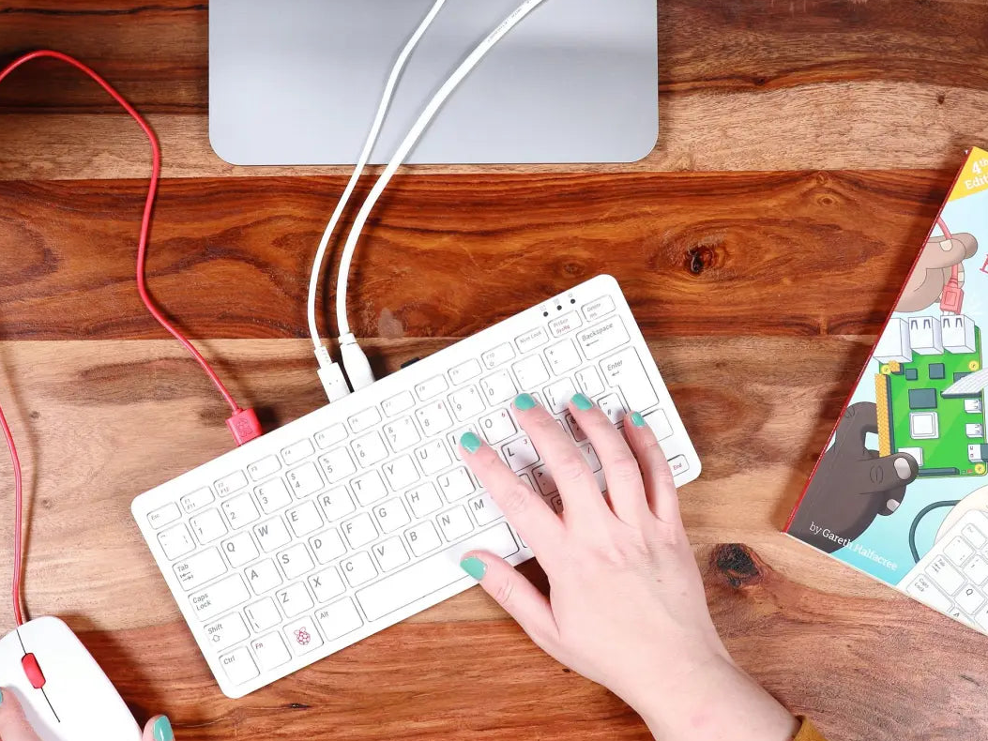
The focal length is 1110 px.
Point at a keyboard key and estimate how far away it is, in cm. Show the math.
Pixel: (429, 574)
Edges: (361, 608), (512, 534)
Size in pixels = √((512 − 361)² + (608 − 534)²) = 168 px
Actual size ≈ 8.9 cm
Depth = focal length × actual size ÷ size in pixels = 1110 × 8.9 ÷ 168 = 58.8 cm
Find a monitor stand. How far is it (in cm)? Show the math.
Pixel: (491, 118)
Edges: (208, 64), (656, 72)
Size in pixels = √((656 − 208)² + (72 − 64)²) = 448 px
Actual size ≈ 24.4 cm
Depth = focal length × actual size ÷ size in pixels = 1110 × 24.4 ÷ 448 = 60.5 cm
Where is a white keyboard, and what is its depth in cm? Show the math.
Pixel: (386, 487)
Edges: (183, 613), (639, 335)
Size in pixels = √((639 − 183)² + (613 − 335)²) = 534 px
Actual size ≈ 28.4 cm
Depth = focal length × actual size ÷ size in pixels = 1110 × 28.4 ÷ 534 = 59.0 cm
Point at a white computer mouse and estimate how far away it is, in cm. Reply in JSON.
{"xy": [71, 706], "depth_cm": 59.6}
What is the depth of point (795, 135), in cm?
63.1
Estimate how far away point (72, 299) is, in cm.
62.6
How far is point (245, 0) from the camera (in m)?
0.600
